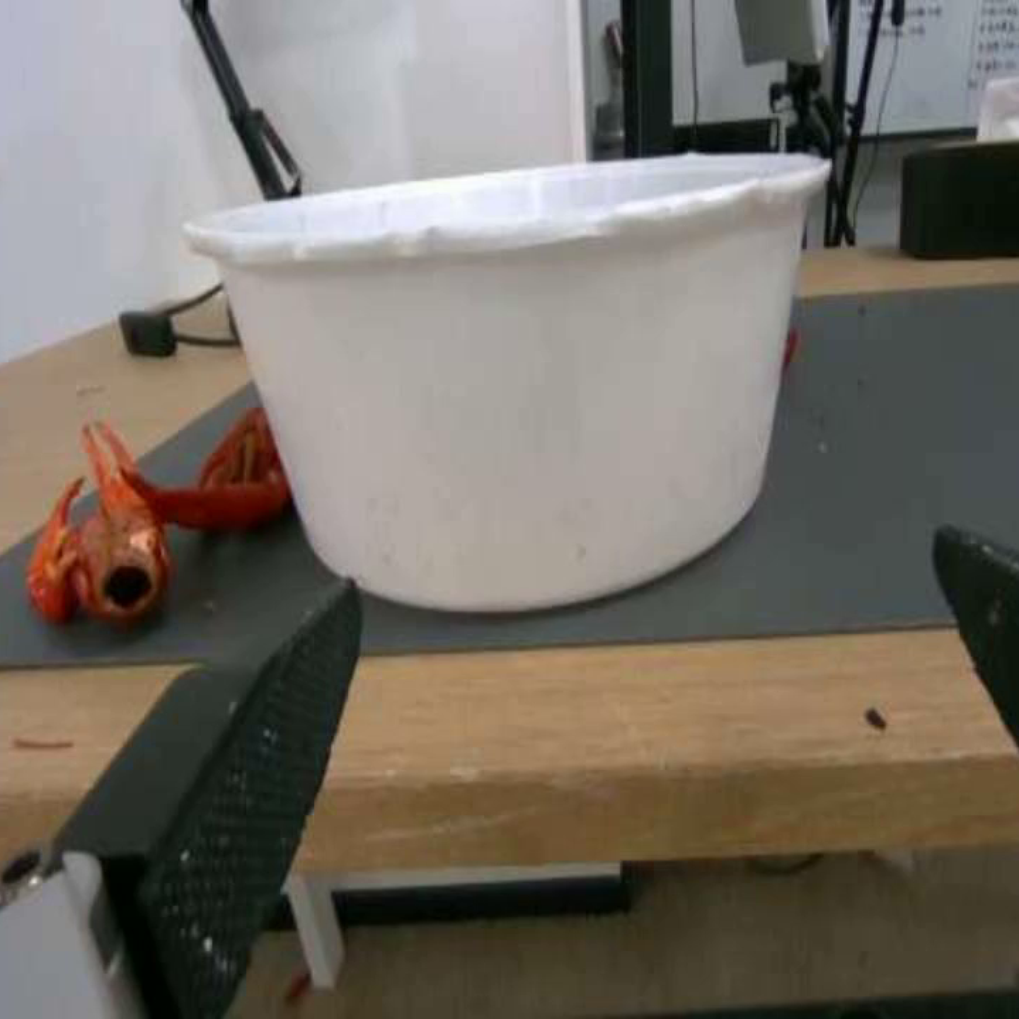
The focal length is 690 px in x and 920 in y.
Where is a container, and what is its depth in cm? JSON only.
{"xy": [517, 370], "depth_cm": 17.4}
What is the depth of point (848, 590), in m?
0.210
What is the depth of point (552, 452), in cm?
18.6
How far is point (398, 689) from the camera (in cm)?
19.2
